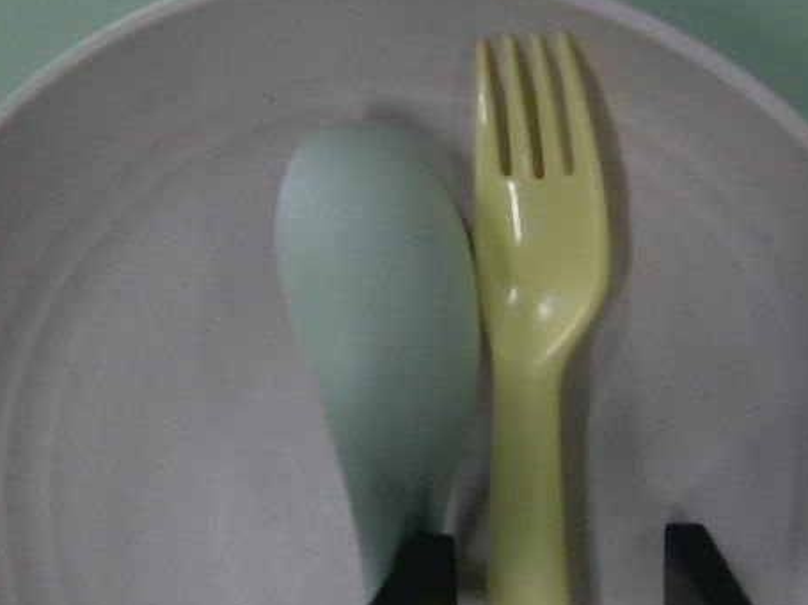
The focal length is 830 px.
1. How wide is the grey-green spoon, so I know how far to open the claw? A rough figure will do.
~31 millimetres.
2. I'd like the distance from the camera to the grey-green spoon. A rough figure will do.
~143 millimetres.
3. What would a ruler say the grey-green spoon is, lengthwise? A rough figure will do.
~74 millimetres.
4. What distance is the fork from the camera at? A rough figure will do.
~147 millimetres.
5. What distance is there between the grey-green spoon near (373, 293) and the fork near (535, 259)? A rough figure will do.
~29 millimetres.
